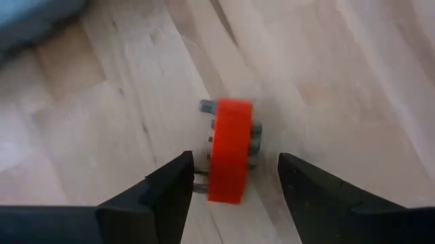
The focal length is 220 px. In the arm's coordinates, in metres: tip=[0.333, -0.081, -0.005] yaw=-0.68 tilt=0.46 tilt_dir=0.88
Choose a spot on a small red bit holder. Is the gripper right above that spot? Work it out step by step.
Small red bit holder: pixel (229, 150)
Going straight down, the gripper lands at: (239, 162)
Error right in the picture: about -0.005 m
Error up in the picture: about 0.006 m
Picture right, in the arm's axes = (cos(yaw), sin(yaw)) = (cos(-0.68), sin(-0.68)) = (0.778, -0.629)
Picture up, in the arm's axes = (-sin(yaw), cos(yaw)) = (0.629, 0.778)
Move = error right * picture right + error up * picture up = -0.005 * (0.778, -0.629) + 0.006 * (0.629, 0.778) = (0.000, 0.008) m
Goal = tip + move = (0.333, -0.081) + (0.000, 0.008) = (0.333, -0.073) m
Distance to move = sqrt(0.000^2 + 0.008^2) = 0.008 m
Lined up (within 0.02 m)? 0.008 < 0.02, so yes
